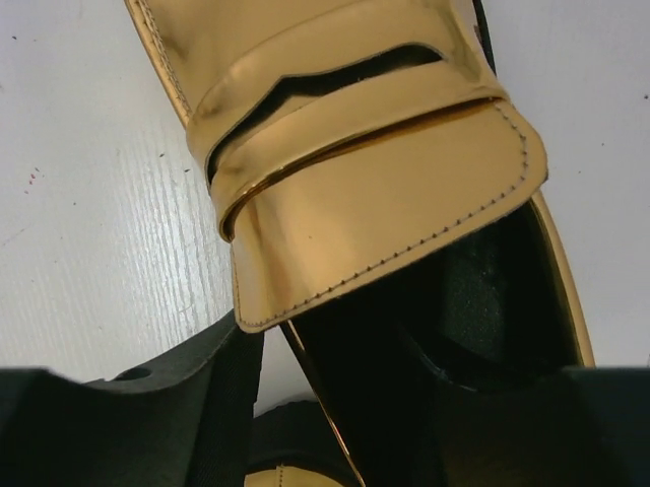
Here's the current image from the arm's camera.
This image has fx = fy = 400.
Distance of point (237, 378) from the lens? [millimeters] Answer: 100 millimeters.
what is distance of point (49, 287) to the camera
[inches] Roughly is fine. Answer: 7 inches.
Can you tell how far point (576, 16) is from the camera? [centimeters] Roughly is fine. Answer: 15 centimeters.
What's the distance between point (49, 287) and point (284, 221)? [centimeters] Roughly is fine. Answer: 16 centimeters.
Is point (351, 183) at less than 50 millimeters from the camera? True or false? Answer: False.
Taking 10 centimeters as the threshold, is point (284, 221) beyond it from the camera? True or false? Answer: False.
